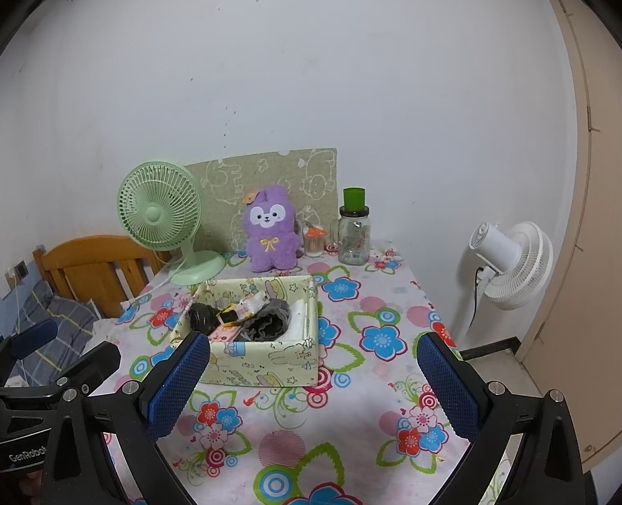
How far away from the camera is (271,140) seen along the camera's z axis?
620 millimetres

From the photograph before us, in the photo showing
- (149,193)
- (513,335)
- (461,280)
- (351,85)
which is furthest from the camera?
(513,335)

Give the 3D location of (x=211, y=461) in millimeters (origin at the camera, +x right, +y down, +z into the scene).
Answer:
(-124, 255, 209)

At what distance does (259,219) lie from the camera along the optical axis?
0.61 metres

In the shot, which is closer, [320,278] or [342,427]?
[342,427]

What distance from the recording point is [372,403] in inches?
11.17

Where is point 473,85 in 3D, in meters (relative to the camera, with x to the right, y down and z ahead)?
(0.501, -0.528, 0.522)

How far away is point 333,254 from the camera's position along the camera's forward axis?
0.68m

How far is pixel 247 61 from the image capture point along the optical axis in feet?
1.68

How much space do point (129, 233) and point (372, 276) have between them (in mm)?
595

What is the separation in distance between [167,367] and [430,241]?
31.83 inches

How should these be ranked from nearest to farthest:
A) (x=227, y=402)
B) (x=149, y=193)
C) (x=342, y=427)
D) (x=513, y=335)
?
(x=342, y=427) → (x=227, y=402) → (x=149, y=193) → (x=513, y=335)

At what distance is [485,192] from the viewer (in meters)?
0.67

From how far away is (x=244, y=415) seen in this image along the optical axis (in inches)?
10.90

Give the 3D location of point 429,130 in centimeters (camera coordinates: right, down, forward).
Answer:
(33.9, -35.5, 60.2)

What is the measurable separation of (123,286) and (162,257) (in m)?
0.31

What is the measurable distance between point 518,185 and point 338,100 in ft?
2.31

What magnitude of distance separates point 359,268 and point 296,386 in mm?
356

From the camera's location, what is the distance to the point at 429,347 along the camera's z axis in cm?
9.3

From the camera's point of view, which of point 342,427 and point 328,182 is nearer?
point 342,427

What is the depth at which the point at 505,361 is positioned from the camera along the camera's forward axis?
99.1 centimetres

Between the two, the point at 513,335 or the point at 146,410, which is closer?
the point at 146,410

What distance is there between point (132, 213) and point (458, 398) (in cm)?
61.5
